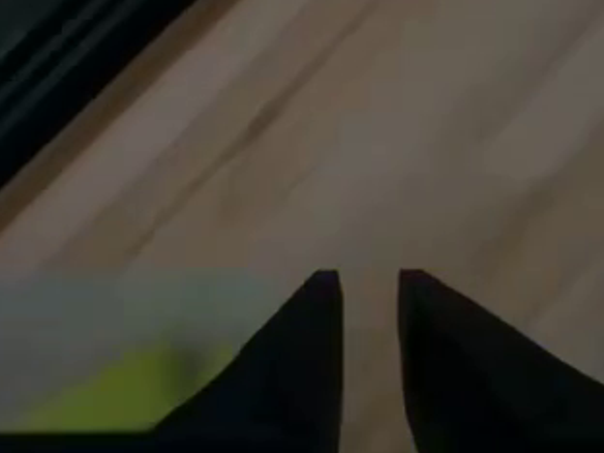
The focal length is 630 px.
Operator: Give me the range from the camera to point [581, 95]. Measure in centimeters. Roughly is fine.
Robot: 20
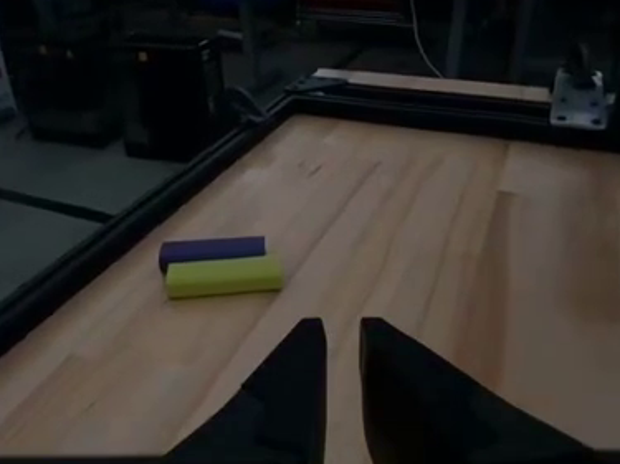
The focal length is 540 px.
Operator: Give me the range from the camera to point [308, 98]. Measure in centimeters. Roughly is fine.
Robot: 64
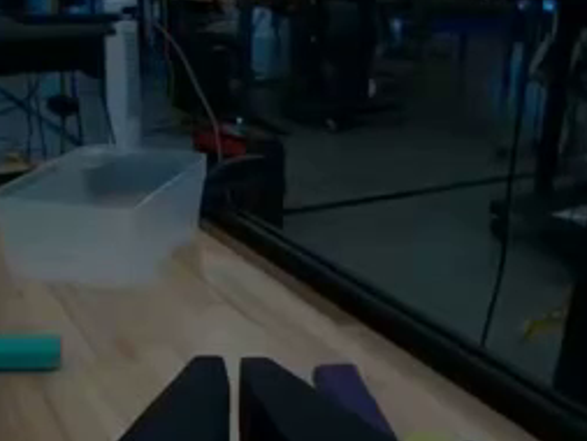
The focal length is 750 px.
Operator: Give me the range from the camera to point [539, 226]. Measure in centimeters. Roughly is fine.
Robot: 307
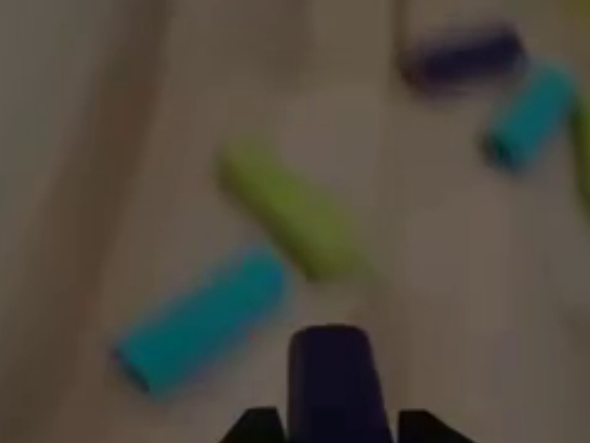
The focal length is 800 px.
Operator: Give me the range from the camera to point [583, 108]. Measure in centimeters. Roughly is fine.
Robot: 45
